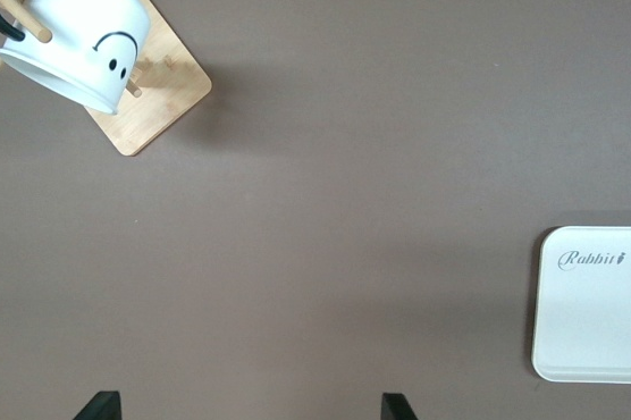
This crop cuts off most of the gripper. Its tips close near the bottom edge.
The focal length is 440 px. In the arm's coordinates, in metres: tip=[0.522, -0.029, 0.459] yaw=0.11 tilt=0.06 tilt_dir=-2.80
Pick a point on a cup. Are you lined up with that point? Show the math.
Cup: pixel (98, 21)
Where the gripper would land: (292, 260)
Offset right in the image ≈ -0.131 m
Offset up in the image ≈ 0.218 m
Image right, in the arm's axes = (cos(yaw), sin(yaw)) = (cos(0.11), sin(0.11)) = (0.994, 0.110)
Image up, in the arm's axes = (-sin(yaw), cos(yaw)) = (-0.110, 0.994)
Move = offset right * image right + offset up * image up = -0.131 * (0.994, 0.110) + 0.218 * (-0.110, 0.994) = (-0.154, 0.202) m
Goal = tip + move = (0.522, -0.029) + (-0.154, 0.202) = (0.368, 0.173) m
Length of the move = sqrt((-0.154)^2 + 0.202^2) = 0.254 m
Lined up (within 0.02 m)? 0.254 >= 0.02, so no
